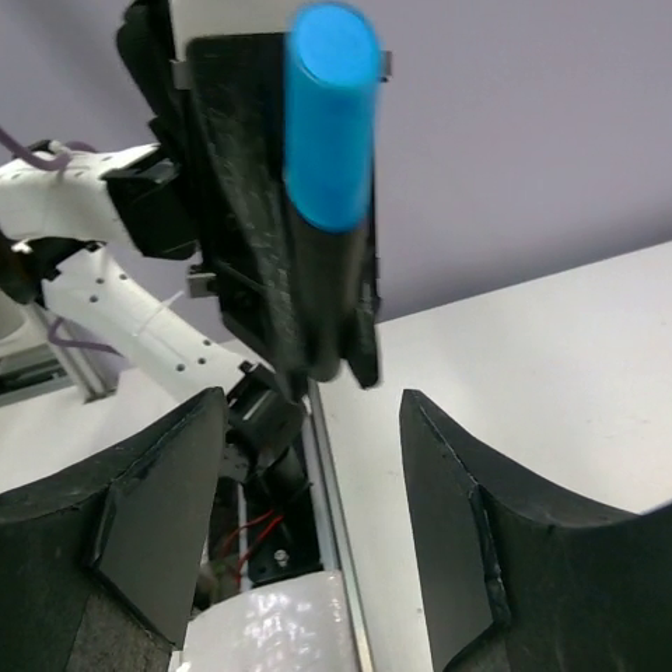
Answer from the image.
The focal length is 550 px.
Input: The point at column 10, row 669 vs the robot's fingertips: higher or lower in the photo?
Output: lower
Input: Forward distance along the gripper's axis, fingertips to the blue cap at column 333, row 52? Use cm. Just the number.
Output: 1.2
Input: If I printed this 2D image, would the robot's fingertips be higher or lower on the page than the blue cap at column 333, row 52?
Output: lower
